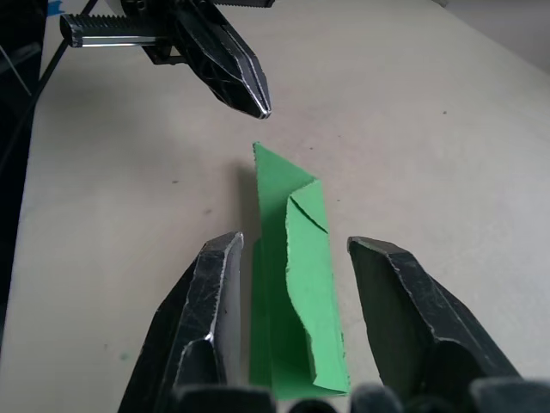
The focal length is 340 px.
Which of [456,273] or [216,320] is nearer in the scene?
[216,320]

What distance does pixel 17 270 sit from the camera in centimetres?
18.9

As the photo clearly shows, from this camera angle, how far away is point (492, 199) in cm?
20.1

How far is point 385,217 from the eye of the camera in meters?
0.199

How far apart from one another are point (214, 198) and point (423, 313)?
0.172 meters

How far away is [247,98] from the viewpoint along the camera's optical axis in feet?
0.548

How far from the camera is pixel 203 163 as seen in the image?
239 mm

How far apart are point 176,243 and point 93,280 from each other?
49 millimetres

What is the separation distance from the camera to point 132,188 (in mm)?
226

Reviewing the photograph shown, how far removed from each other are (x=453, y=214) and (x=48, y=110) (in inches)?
12.37

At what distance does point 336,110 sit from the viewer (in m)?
0.265

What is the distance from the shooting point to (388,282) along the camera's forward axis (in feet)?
0.250

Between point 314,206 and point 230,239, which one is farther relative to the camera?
point 314,206

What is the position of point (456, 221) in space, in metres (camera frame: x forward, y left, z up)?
(0.194, -0.105, -0.010)

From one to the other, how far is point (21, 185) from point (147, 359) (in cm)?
24.6

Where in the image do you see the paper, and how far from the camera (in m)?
[296,274], 0.138 m

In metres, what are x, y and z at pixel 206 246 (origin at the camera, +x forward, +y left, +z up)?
(0.084, 0.017, -0.011)
